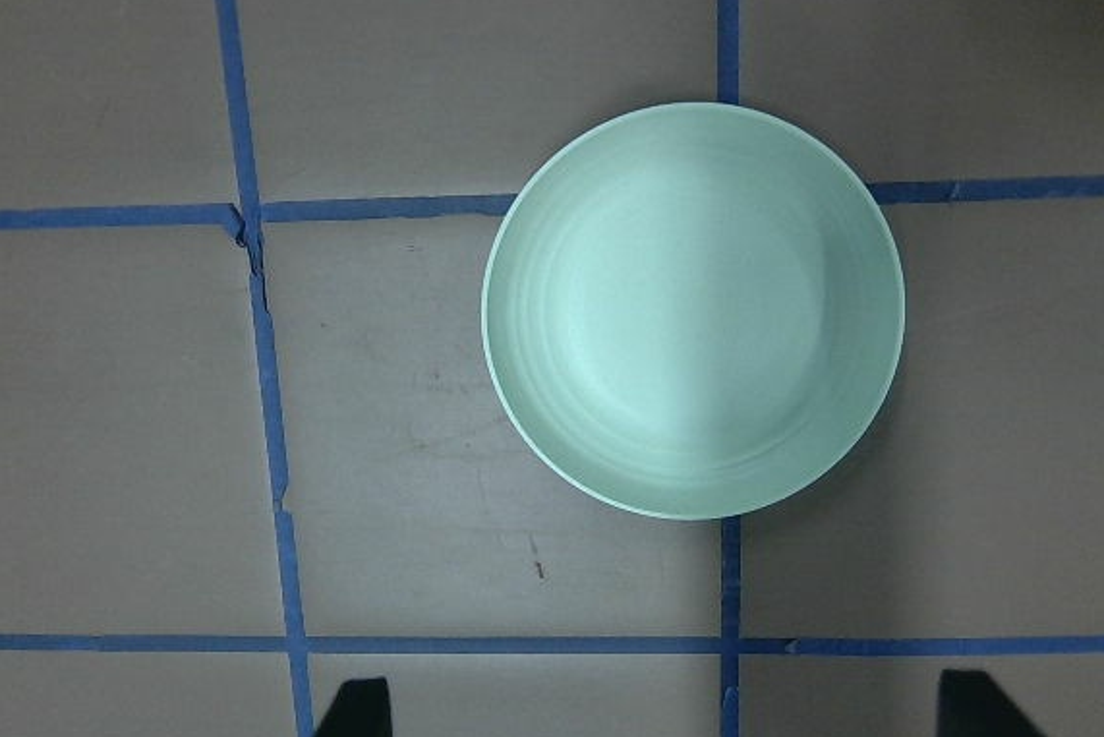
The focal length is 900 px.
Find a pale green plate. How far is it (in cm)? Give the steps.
Position in the image: (697, 308)
Endpoints: (502, 407), (884, 216)
Size in pixels = √((884 - 502)² + (407 - 216)²) = 427 px
Physical size ≈ 20.0 cm
Depth = focal length · physical size / size in pixels = 900 · 20.0 / 427 = 42.2 cm
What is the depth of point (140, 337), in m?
0.471
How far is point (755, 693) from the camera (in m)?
0.497
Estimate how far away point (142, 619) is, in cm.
50.8
